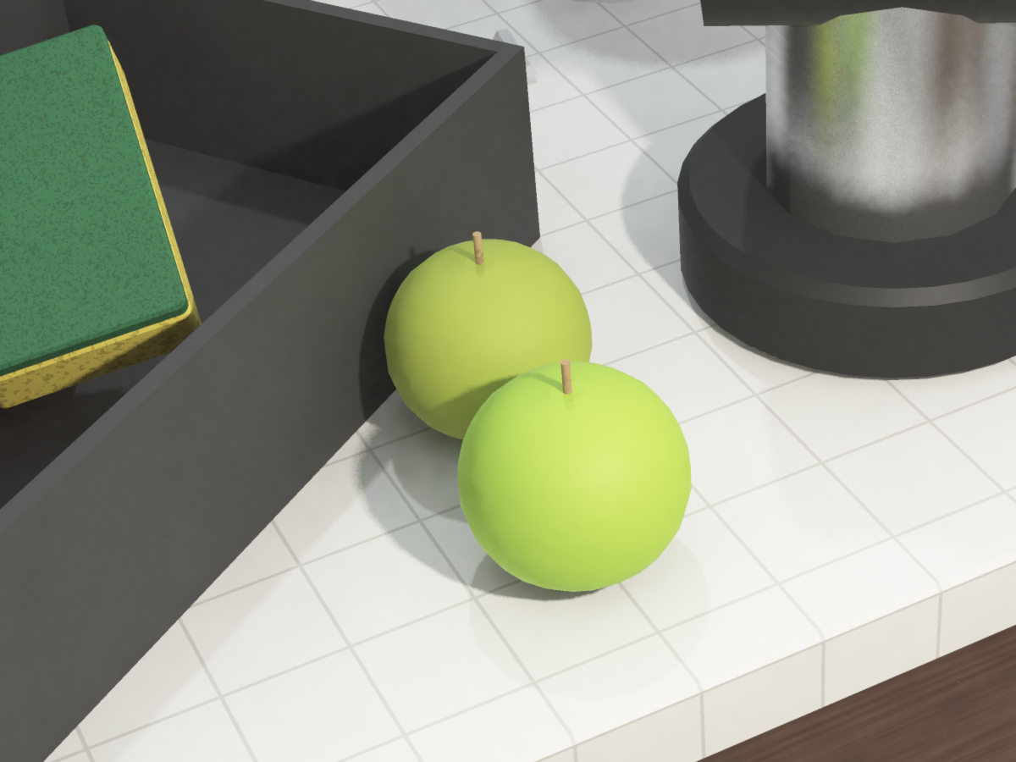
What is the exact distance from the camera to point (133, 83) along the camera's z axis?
818mm

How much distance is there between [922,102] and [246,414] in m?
0.219

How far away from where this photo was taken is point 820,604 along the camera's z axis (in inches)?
24.07

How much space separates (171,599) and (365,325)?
10.8cm

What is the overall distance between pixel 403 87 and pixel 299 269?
0.439 ft

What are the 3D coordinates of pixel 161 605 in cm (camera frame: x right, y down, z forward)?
(-9.7, 6.3, 61.8)

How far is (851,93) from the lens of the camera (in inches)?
25.89

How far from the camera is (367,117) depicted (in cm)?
76.6

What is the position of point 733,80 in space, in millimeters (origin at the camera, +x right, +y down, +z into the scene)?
(86, -114, 838)

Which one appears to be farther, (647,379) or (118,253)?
(647,379)

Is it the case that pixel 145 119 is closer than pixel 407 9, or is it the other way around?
pixel 145 119

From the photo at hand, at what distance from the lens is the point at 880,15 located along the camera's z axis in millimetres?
639

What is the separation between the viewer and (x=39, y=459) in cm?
68.5

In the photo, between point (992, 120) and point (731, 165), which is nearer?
point (992, 120)

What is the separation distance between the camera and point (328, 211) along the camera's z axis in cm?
65.1

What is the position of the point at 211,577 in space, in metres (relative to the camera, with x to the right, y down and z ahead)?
(-0.085, 0.057, 0.637)

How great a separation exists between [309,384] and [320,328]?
17 millimetres

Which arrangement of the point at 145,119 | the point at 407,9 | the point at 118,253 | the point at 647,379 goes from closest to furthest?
the point at 118,253
the point at 647,379
the point at 145,119
the point at 407,9

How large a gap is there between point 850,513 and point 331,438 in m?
0.159

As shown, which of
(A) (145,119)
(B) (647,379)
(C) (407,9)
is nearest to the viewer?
(B) (647,379)

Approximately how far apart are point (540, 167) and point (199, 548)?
236 mm

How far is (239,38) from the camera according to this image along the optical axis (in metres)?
0.776

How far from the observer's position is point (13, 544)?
0.553 meters
